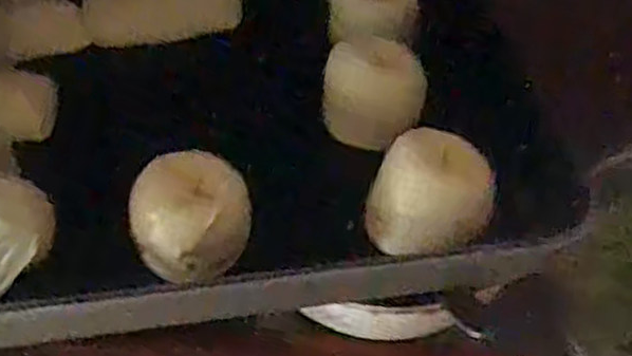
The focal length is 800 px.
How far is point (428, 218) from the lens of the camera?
15.17 inches

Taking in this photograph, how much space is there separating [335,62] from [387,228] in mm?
110

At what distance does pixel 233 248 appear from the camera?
39.0 centimetres

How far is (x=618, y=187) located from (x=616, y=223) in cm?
2.3

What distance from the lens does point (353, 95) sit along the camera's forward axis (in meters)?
0.451

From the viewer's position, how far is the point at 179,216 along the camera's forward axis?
0.365 metres

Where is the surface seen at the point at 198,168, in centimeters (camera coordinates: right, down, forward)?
(-5.5, -0.4, 37.3)

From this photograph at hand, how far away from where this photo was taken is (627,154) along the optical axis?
0.513 meters

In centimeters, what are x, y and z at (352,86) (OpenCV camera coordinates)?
(2.1, -5.2, 45.0)

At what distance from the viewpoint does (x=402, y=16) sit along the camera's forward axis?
0.481m

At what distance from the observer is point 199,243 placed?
1.216ft

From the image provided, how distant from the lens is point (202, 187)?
37.1 cm

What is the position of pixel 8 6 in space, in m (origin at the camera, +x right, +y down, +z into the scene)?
(-0.206, -0.115, 0.538)

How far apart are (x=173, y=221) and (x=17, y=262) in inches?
2.84

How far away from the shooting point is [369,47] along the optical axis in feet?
1.508
